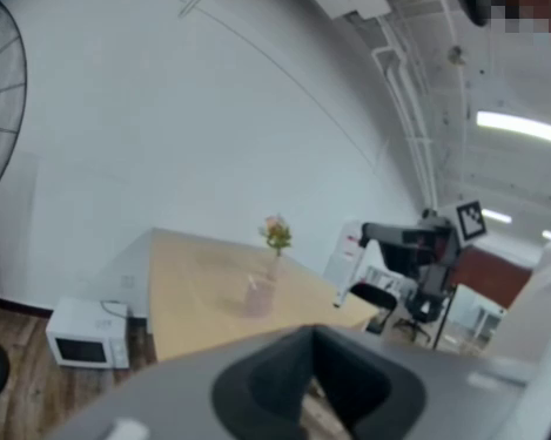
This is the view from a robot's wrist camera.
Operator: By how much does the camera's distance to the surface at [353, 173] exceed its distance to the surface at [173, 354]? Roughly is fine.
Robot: Around 1.7 m.
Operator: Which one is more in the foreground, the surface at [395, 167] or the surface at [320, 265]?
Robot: The surface at [320, 265].
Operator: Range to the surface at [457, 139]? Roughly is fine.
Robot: Around 2.2 m.
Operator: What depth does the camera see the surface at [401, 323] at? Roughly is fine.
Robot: Around 2.1 m.
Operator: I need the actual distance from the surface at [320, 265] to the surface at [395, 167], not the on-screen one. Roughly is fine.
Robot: Around 2.3 m.
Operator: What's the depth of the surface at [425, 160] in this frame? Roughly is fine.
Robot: Around 2.2 m.
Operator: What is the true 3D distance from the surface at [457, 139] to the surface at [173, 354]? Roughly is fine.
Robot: Around 4.6 m.
